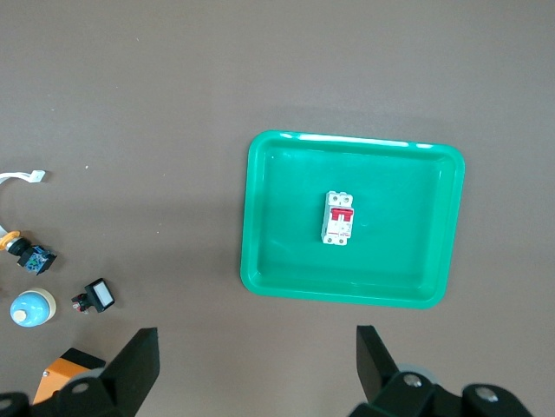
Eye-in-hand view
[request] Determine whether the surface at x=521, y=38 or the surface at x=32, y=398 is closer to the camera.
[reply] the surface at x=521, y=38
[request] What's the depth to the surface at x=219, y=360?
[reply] 59.4 centimeters
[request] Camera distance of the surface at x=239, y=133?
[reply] 53.7 centimeters
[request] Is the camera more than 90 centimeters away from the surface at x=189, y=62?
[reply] no
